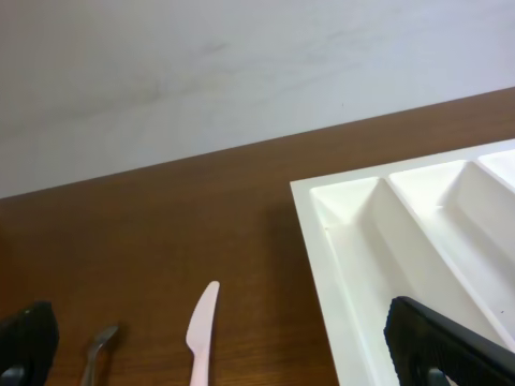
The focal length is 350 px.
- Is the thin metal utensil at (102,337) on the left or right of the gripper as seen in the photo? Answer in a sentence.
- To bring the tool in line with the thin metal utensil at (102,337), nudge it left.
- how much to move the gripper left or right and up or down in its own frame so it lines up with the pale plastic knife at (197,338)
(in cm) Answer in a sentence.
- In the end effector's frame, pointing the fingers straight at the pale plastic knife at (197,338) calls for a shift of 2.2 centimeters left and 16.4 centimeters down.
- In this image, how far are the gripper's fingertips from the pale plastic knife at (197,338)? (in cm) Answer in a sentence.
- The pale plastic knife at (197,338) is located 21.4 centimeters from the end effector's fingertips.
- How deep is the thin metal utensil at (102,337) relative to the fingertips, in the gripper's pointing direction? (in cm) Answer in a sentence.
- The thin metal utensil at (102,337) lies ahead of the gripper tips, along the gripper axis, by 15.0 centimeters.
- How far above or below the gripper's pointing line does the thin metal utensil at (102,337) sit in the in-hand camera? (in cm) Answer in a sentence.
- The up/down offset of the thin metal utensil at (102,337) from the tool axis, in the gripper frame, is 17.8 centimeters down.
